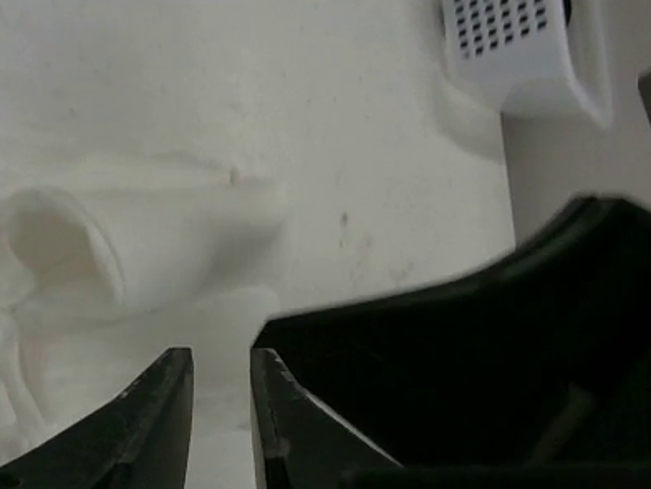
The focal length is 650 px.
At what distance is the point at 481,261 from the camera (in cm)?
63.5

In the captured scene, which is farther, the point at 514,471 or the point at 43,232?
the point at 43,232

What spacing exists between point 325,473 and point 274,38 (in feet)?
1.104

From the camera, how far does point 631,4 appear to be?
763 millimetres

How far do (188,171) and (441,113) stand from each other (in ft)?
1.143

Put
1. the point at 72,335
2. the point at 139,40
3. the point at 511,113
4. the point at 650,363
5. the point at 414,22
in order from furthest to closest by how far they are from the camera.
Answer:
1. the point at 511,113
2. the point at 414,22
3. the point at 139,40
4. the point at 72,335
5. the point at 650,363

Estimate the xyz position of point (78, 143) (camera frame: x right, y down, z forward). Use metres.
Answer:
(-0.097, -0.040, 0.246)

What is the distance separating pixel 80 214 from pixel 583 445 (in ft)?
0.511

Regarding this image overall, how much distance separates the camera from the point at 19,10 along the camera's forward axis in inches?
9.11

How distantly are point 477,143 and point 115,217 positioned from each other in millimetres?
534

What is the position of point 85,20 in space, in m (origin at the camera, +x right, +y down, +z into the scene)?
(-0.098, -0.091, 0.258)

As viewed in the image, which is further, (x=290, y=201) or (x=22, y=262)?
(x=290, y=201)

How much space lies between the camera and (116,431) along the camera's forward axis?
89mm

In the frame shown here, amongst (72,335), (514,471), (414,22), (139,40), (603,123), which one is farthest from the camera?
(603,123)

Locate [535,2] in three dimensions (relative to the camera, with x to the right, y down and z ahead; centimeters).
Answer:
(16.5, -19.2, 55.4)

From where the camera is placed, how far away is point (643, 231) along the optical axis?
0.188 metres

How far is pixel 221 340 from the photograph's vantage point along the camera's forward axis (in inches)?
11.86

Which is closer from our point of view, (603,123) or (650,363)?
(650,363)

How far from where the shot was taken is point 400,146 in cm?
51.0

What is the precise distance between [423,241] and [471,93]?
20.4 centimetres

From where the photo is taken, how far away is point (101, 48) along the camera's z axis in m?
0.264

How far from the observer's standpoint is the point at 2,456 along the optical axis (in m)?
0.197

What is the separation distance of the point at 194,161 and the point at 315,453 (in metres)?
0.237
